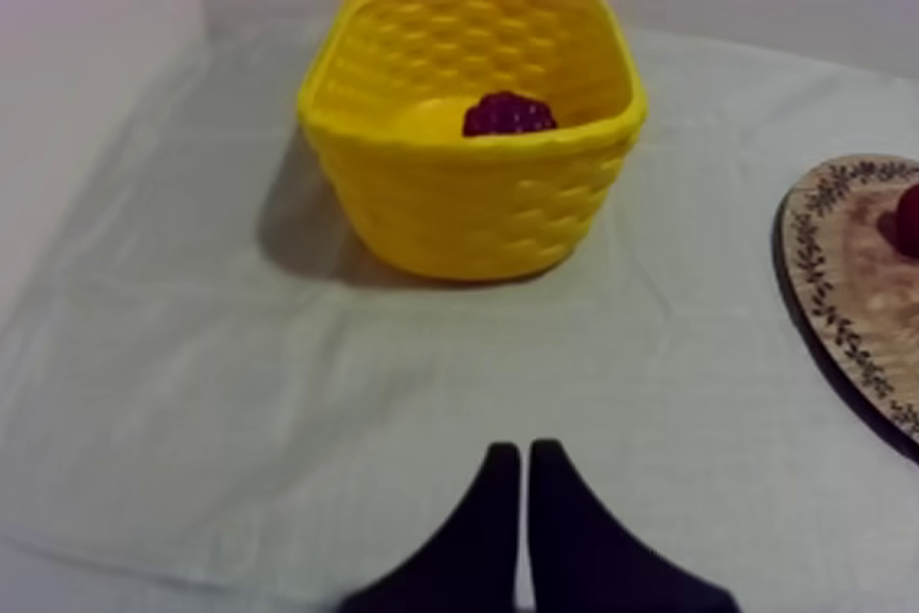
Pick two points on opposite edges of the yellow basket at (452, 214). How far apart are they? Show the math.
Real size: about 17.1 cm
Opposite edges: (308, 141), (636, 141)
Apparent size = 636 - 308 = 328 px
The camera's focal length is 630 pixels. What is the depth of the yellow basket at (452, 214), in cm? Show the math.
Depth = focal length * real size / apparent size = 630 * 17.1 / 328 = 32.8 cm
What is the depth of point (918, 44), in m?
0.586
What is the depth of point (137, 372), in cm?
33.7
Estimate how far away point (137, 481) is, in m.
0.290
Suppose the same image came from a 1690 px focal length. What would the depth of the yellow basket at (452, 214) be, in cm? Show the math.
Depth = focal length * real size / apparent size = 1690 * 17.1 / 328 = 88.1 cm
